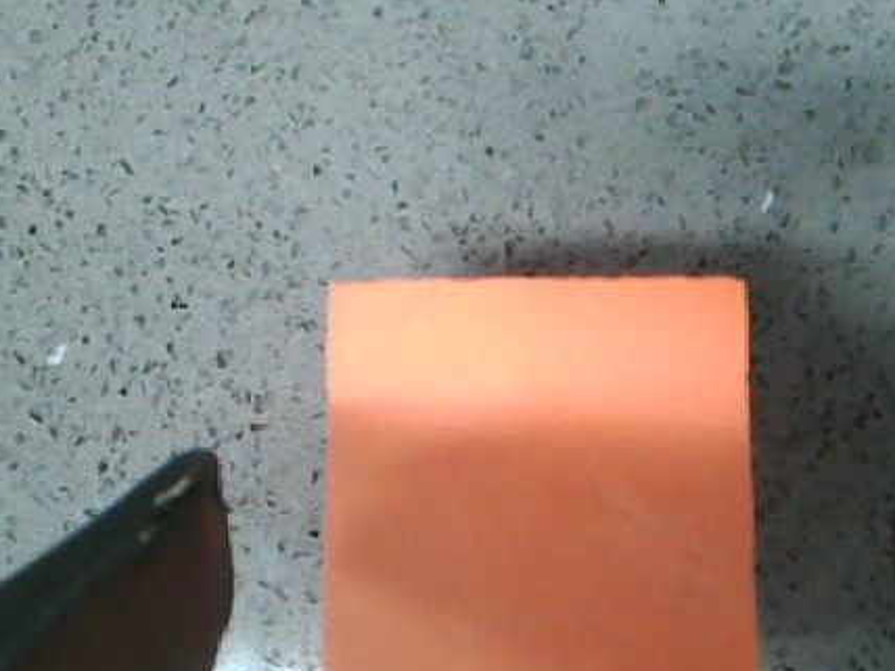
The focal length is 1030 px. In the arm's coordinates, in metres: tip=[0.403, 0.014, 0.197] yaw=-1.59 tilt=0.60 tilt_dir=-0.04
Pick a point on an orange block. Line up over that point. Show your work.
Orange block: at (542, 508)
Going straight down, the gripper lands at: (584, 517)
Error right in the picture ≈ -0.006 m
Error up in the picture ≈ 0.001 m
Picture right, in the arm's axes = (cos(yaw), sin(yaw)) = (cos(-1.59), sin(-1.59)) = (-0.019, -1.000)
Picture up, in the arm's axes = (-sin(yaw), cos(yaw)) = (1.000, -0.019)
Move = error right · picture right + error up · picture up = -0.006 · (-0.019, -1.000) + 0.001 · (1.000, -0.019) = (0.001, 0.006) m
New position = tip + move = (0.403, 0.014) + (0.001, 0.006) = (0.404, 0.020) m
Distance to move = √(0.001² + 0.006²) = 0.006 m
Already lined up (within 0.02 m)? 0.006 < 0.02, so yes
